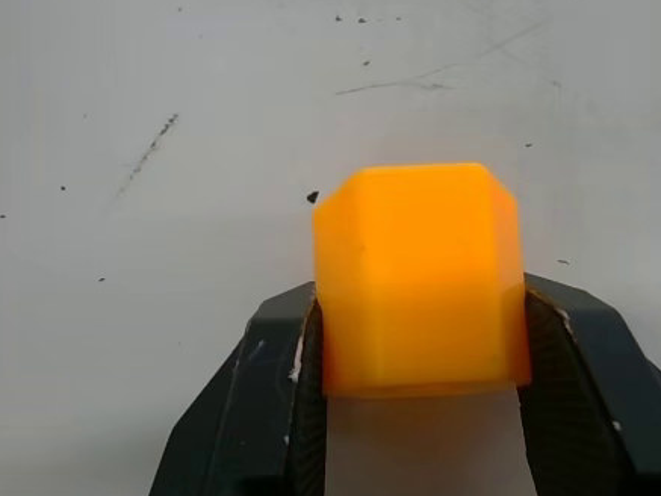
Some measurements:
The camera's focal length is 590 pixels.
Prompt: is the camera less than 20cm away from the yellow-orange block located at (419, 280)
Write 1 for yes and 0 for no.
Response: 1

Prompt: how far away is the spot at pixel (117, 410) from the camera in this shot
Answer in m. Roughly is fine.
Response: 0.10m

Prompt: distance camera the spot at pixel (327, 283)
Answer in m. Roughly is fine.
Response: 0.09m

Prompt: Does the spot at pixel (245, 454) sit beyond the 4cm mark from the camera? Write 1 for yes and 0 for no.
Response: 1

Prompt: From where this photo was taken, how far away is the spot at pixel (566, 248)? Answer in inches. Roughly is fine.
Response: 4in

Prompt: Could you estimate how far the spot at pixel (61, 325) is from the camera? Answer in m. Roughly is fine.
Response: 0.10m

